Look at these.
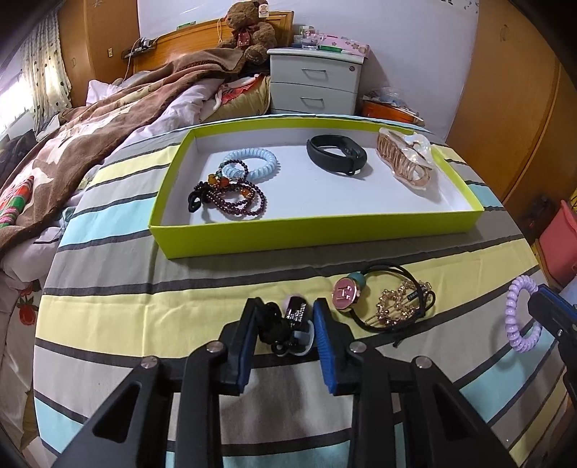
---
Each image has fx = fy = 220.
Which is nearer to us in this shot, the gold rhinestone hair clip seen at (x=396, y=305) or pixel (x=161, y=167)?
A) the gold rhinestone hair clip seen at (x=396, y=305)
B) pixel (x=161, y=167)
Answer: A)
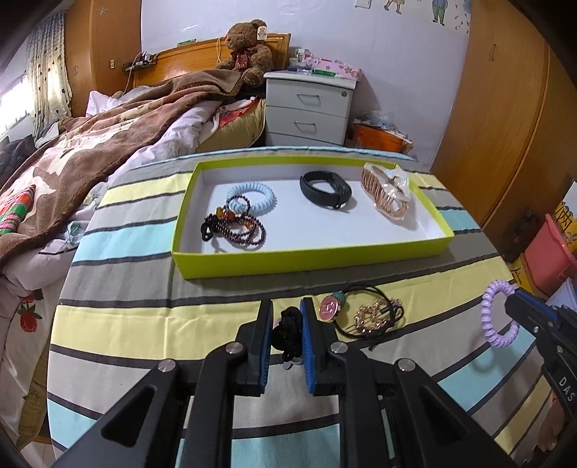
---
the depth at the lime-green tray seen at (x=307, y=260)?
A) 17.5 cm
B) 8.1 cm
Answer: A)
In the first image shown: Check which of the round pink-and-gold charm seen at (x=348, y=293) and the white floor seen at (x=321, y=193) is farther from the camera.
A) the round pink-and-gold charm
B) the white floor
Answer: B)
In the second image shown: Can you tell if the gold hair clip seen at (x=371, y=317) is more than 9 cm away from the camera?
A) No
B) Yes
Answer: B)
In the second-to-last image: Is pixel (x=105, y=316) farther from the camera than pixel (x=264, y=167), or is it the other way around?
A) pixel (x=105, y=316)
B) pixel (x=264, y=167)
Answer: B)
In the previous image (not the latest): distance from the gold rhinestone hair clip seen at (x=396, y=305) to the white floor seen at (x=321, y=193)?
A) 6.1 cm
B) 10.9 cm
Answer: B)
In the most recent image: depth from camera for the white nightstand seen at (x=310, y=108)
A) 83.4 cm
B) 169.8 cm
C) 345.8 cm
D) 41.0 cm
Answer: A)
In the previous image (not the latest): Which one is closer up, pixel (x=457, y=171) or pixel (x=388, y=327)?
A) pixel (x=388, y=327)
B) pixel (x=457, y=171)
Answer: A)
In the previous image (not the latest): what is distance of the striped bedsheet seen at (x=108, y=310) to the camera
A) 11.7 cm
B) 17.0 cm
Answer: A)
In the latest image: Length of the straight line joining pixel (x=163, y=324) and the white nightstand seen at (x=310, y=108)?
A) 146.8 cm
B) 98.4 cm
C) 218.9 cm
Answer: B)
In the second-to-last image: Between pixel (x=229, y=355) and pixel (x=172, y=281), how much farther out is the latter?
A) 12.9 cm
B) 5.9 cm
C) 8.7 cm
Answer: B)
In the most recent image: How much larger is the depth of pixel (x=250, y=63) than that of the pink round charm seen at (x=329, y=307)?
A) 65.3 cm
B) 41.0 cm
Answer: A)
